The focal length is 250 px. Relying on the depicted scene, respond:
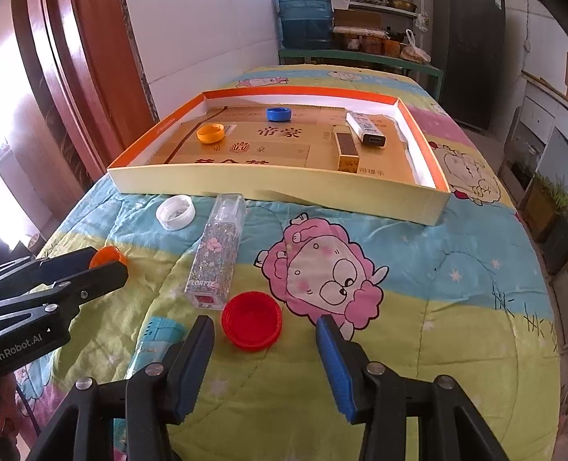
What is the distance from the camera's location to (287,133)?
26.0cm

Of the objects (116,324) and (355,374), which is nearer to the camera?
(355,374)

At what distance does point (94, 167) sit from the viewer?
33.6cm

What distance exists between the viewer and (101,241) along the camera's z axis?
0.574ft

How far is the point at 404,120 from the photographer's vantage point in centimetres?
26.4

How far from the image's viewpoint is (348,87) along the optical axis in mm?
435

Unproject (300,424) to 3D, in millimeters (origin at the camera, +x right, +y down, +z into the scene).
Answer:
(9, 88, 88)

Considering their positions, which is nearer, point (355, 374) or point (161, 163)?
point (355, 374)

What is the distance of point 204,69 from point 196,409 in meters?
0.597

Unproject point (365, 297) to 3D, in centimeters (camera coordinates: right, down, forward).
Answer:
(4.7, 3.7, 13.2)

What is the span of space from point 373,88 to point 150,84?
16.57 inches

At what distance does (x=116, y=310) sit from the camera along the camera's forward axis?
13.2 cm

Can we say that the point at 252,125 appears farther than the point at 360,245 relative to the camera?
Yes

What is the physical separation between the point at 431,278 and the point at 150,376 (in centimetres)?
15.9

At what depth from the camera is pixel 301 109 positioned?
32.2 centimetres

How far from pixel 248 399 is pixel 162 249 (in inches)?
4.68

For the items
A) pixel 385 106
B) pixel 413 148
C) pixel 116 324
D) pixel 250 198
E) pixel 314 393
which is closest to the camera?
pixel 314 393

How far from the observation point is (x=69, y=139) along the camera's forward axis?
32.0 cm

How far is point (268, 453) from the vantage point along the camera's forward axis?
0.078m

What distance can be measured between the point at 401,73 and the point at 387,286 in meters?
2.302

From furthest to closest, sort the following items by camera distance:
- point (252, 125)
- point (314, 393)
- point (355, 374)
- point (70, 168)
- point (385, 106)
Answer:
point (70, 168) → point (385, 106) → point (252, 125) → point (314, 393) → point (355, 374)

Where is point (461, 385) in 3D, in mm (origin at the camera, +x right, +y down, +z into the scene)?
(100, 80, 89)

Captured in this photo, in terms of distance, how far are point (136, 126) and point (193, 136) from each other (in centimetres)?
13.6
